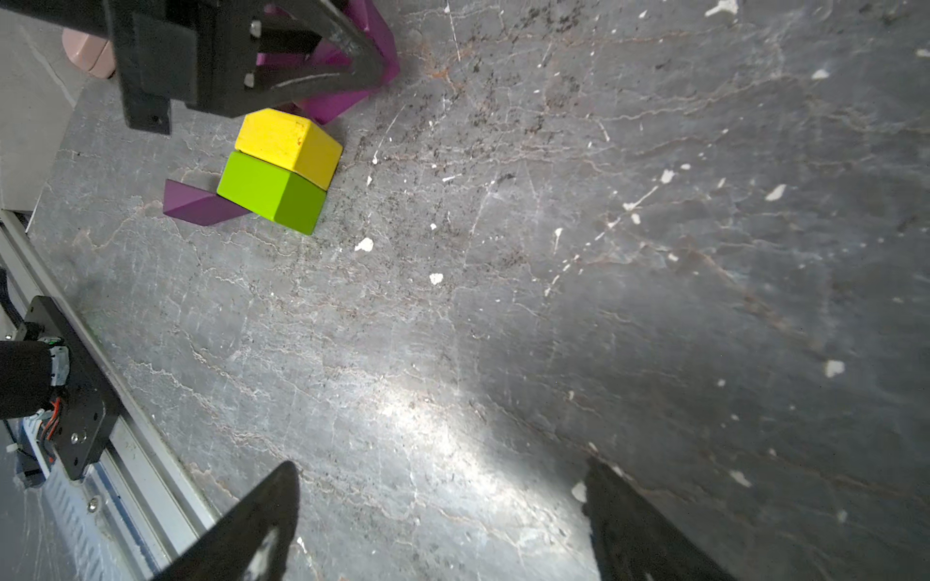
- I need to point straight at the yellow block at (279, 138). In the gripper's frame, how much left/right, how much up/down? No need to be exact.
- left by 10 centimetres and up by 8 centimetres
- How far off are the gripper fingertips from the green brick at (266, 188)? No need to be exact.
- 18 centimetres
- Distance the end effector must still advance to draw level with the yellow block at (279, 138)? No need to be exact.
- 15 centimetres
